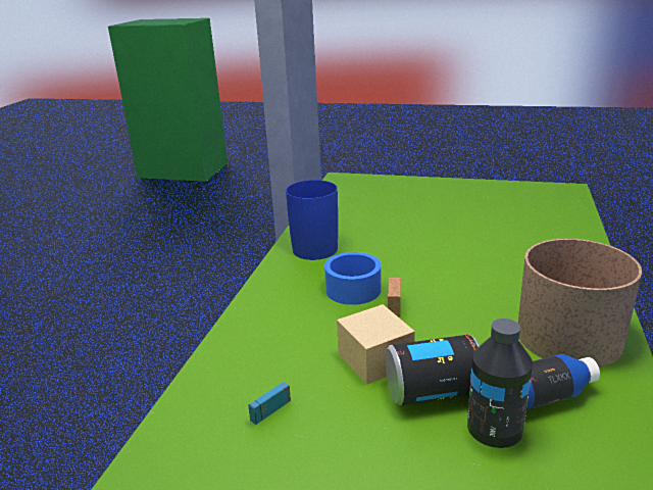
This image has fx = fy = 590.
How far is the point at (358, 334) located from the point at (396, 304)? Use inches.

5.7 in

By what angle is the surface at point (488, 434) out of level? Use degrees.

89°

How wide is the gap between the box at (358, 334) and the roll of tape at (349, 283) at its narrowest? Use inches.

3.8 in

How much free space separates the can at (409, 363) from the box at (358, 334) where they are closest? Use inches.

0.2 in

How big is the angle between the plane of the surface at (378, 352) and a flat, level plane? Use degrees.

90°

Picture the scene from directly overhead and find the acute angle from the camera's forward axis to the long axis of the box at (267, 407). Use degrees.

46°

